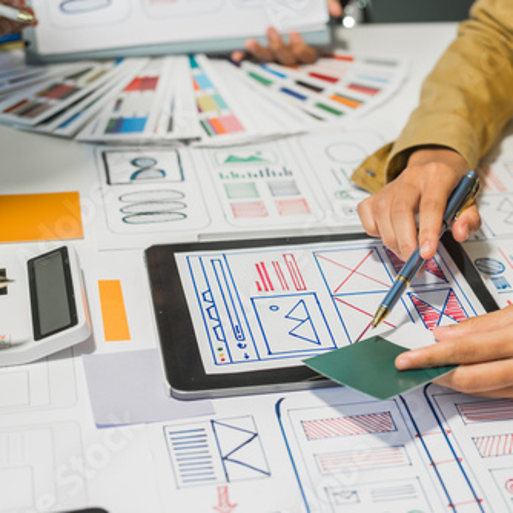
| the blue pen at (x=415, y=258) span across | 12 millimeters. |
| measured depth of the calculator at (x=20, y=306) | 859 millimeters. |
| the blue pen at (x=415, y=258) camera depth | 896 millimeters. |
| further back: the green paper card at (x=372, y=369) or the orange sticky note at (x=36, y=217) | The orange sticky note. |
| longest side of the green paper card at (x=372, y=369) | 100 millimeters. |
